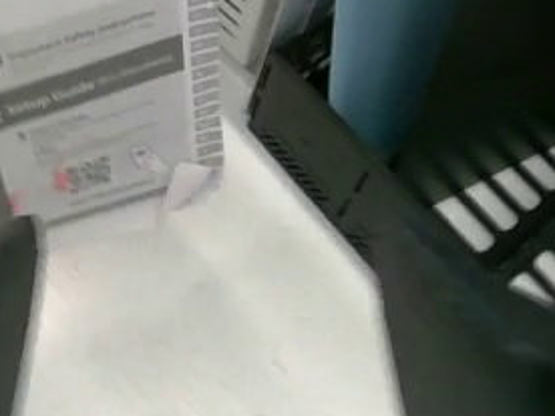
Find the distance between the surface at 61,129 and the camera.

30.5 cm

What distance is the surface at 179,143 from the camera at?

34.4 cm

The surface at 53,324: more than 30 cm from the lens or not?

yes

